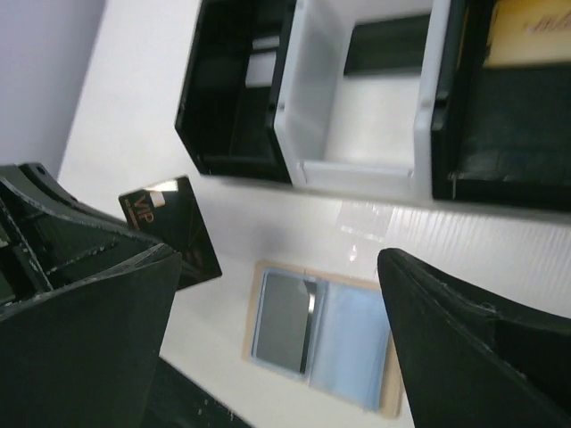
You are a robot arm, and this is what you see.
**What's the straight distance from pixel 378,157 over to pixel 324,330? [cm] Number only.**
16.3

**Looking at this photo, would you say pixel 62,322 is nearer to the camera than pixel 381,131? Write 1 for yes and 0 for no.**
1

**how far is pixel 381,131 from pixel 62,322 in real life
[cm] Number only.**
29.5

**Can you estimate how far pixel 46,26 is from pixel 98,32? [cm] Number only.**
8.1

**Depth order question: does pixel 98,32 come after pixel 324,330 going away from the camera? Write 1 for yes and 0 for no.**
1

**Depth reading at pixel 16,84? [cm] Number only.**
58.2

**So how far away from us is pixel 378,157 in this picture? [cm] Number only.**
31.4

